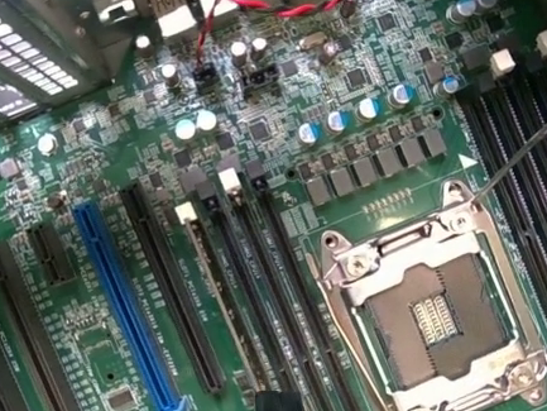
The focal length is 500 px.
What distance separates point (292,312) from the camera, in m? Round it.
0.20 m

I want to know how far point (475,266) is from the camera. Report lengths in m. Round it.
0.21 m

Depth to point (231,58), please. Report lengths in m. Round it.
0.20 m

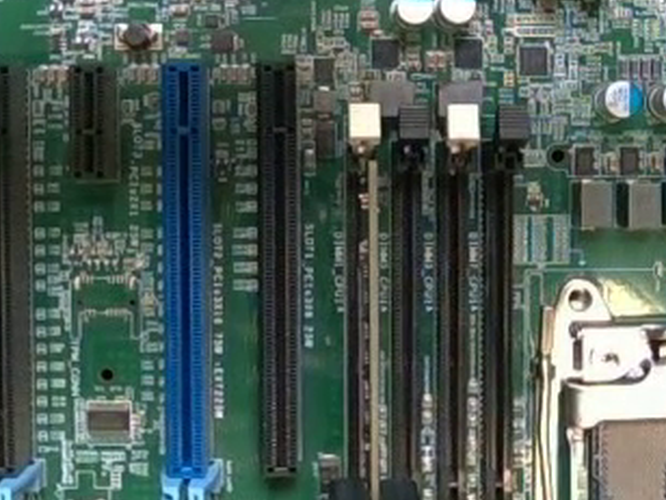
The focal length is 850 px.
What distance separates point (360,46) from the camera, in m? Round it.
0.19 m

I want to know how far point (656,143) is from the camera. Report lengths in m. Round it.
0.19 m

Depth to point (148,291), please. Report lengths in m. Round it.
0.19 m

